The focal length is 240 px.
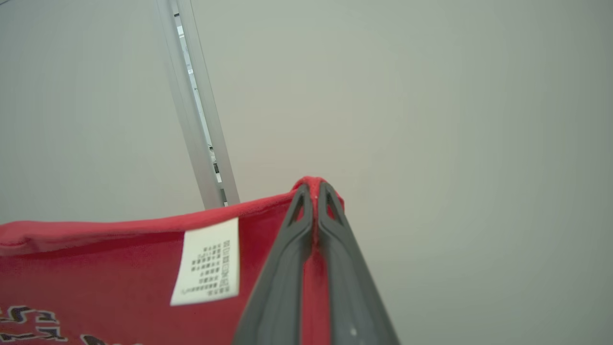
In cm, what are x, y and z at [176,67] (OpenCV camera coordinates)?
(-29.5, -23.6, 53.2)

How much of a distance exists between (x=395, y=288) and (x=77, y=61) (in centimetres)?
90.5

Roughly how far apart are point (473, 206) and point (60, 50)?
1005mm

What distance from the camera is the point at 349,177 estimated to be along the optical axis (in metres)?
0.498

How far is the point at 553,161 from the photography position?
1.460ft

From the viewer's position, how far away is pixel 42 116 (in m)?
0.568

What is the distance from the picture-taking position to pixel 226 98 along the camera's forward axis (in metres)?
0.527

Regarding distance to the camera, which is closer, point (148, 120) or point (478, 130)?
point (478, 130)

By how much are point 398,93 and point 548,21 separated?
33.2 centimetres

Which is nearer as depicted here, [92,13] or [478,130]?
[478,130]

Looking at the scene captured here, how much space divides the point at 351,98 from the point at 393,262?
35.5cm

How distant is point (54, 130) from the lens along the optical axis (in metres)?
0.570

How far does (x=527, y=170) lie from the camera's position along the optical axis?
0.451m

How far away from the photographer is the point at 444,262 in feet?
1.582

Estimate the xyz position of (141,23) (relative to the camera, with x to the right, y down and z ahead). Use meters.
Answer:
(-0.373, -0.334, 0.518)

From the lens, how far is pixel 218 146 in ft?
1.766

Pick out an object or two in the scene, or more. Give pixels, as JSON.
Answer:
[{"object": "garment", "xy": [95, 268]}, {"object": "care label", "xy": [209, 264]}]
